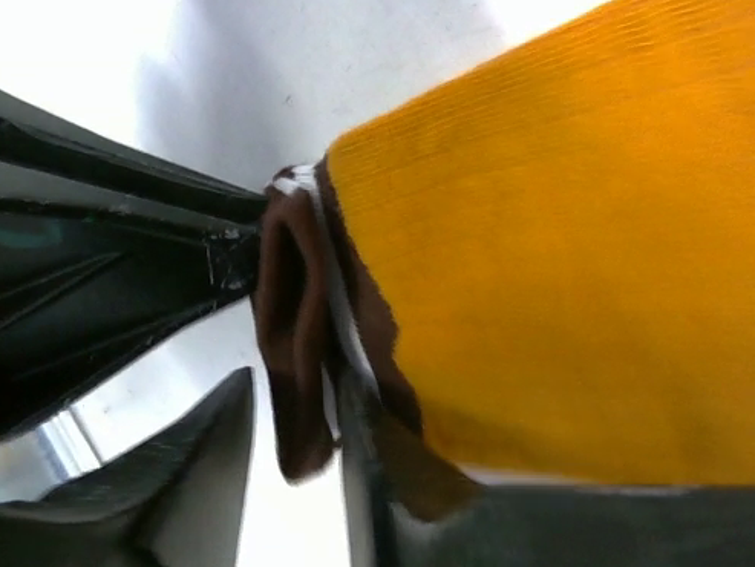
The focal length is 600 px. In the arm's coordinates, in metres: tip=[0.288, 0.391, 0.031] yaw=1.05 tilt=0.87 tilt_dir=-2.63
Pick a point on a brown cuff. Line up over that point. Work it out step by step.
Brown cuff: at (293, 344)
Going straight down, the gripper lands at: (295, 384)
Error right in the image: about 0.001 m
Error up in the image: about 0.014 m
Image right, in the arm's axes = (cos(yaw), sin(yaw)) = (cos(1.05), sin(1.05)) = (0.498, 0.867)
Image up, in the arm's axes = (-sin(yaw), cos(yaw)) = (-0.867, 0.498)
Move = error right * image right + error up * image up = 0.001 * (0.498, 0.867) + 0.014 * (-0.867, 0.498) = (-0.012, 0.008) m
Goal = tip + move = (0.288, 0.391) + (-0.012, 0.008) = (0.276, 0.399) m
Distance to move = sqrt((-0.012)^2 + 0.008^2) = 0.014 m
Already lined up (within 0.02 m)? 0.014 < 0.02, so yes
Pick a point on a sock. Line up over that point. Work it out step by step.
Sock: at (581, 252)
Going straight down, the gripper lands at: (295, 384)
Error right in the image: about 0.057 m
Error up in the image: about 0.047 m
Image right, in the arm's axes = (cos(yaw), sin(yaw)) = (cos(1.05), sin(1.05)) = (0.498, 0.867)
Image up, in the arm's axes = (-sin(yaw), cos(yaw)) = (-0.867, 0.498)
Move = error right * image right + error up * image up = 0.057 * (0.498, 0.867) + 0.047 * (-0.867, 0.498) = (-0.012, 0.073) m
Goal = tip + move = (0.288, 0.391) + (-0.012, 0.073) = (0.276, 0.464) m
Distance to move = sqrt((-0.012)^2 + 0.073^2) = 0.074 m
Already lined up (within 0.02 m)? 0.074 >= 0.02, so no
